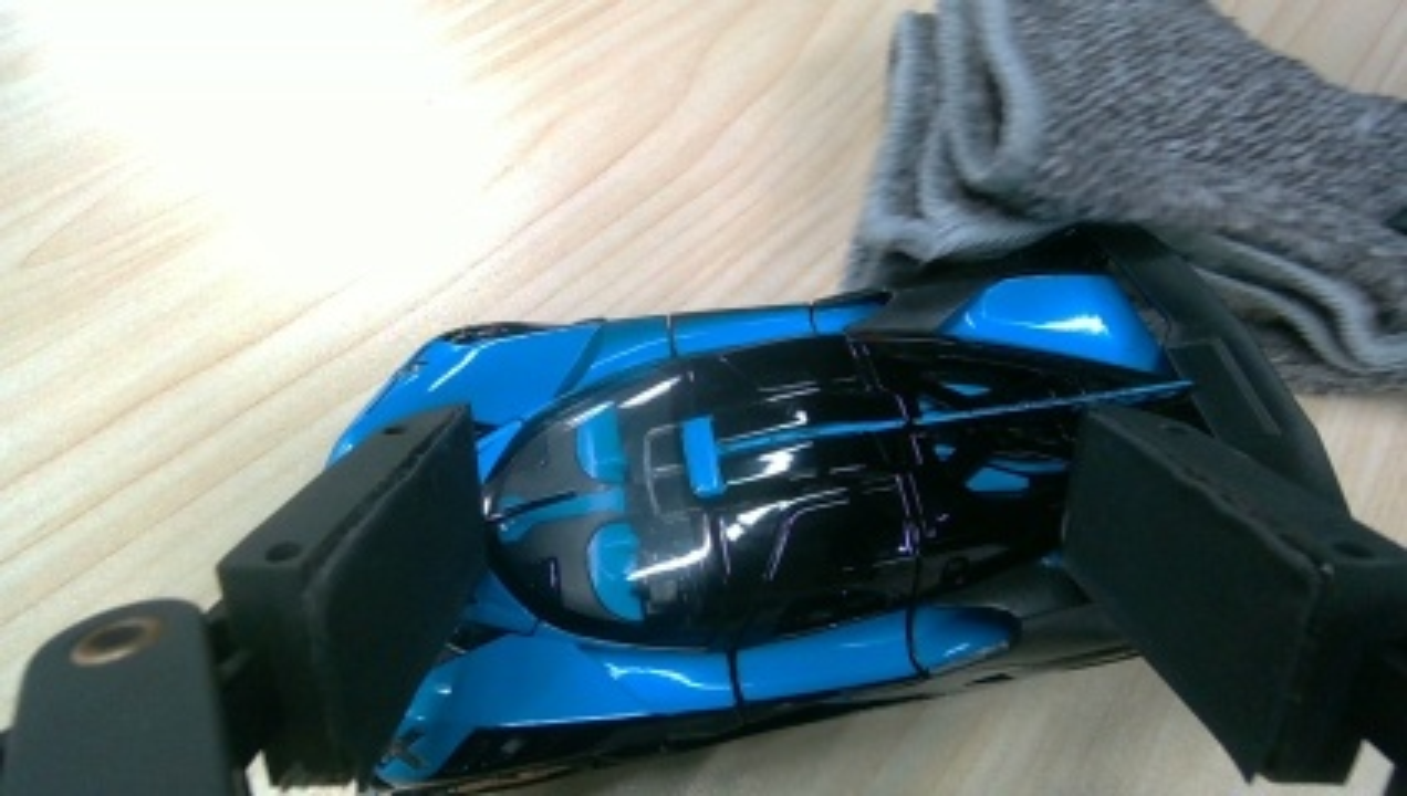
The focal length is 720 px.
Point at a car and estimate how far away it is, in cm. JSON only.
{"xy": [774, 472], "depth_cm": 9.4}
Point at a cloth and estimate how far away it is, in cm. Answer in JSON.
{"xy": [1086, 107], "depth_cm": 12.2}
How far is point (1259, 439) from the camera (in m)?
0.101
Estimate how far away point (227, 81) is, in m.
0.180
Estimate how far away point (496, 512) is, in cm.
10.1
